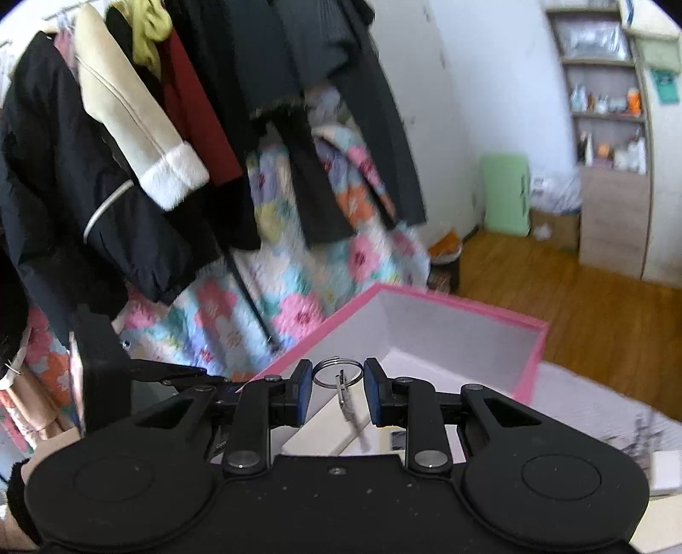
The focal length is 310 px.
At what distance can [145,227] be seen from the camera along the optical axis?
0.45 m

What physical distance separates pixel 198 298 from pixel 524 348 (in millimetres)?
766

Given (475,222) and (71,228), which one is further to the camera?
(475,222)

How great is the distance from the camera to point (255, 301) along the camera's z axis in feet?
2.88

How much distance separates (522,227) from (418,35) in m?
1.55

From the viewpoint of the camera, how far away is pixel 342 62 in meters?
0.72

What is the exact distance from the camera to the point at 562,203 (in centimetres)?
157.1

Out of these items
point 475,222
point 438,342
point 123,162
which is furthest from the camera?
point 475,222

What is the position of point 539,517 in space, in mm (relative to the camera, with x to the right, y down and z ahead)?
(34, 37, 35)

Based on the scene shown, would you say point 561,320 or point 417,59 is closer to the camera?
point 561,320

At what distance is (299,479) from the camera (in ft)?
0.17

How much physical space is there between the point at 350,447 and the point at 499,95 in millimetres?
2275

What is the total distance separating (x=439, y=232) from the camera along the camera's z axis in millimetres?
1563

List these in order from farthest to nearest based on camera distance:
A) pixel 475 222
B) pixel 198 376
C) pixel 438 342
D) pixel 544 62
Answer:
pixel 475 222 → pixel 544 62 → pixel 438 342 → pixel 198 376

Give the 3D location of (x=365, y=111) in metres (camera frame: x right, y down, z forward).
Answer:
(0.088, -0.546, 0.832)

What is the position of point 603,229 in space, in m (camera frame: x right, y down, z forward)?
(1.538, -0.378, 1.318)

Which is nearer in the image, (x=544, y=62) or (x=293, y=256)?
(x=293, y=256)

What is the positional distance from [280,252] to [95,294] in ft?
1.61

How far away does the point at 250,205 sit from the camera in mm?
654

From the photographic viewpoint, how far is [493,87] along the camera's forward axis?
1.62 m

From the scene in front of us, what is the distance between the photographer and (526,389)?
209 mm

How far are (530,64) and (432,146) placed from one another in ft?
3.04

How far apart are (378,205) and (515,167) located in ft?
4.77
